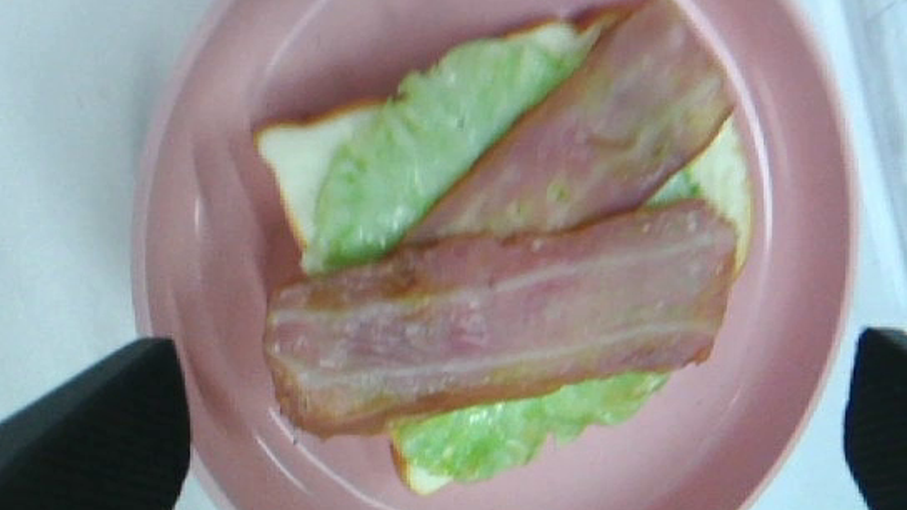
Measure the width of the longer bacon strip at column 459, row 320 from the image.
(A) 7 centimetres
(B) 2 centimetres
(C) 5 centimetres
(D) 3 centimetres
C
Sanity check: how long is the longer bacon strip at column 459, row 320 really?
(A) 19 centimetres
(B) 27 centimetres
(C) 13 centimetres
C
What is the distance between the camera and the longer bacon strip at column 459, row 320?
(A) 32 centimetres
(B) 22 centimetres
B
